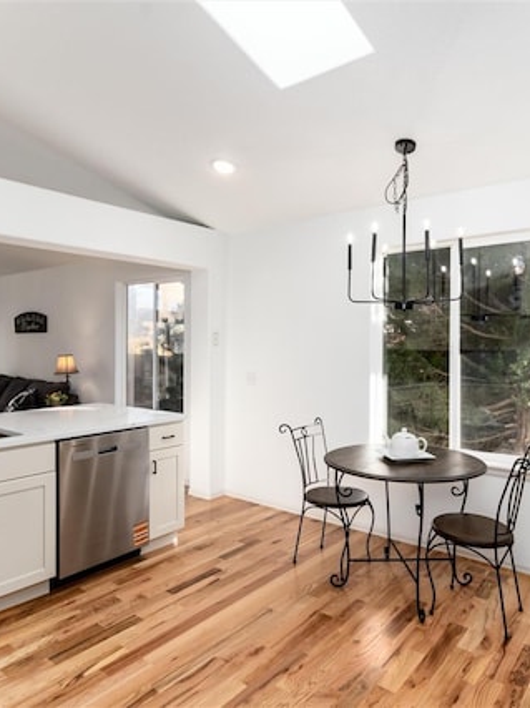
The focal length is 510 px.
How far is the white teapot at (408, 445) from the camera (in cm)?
297.9
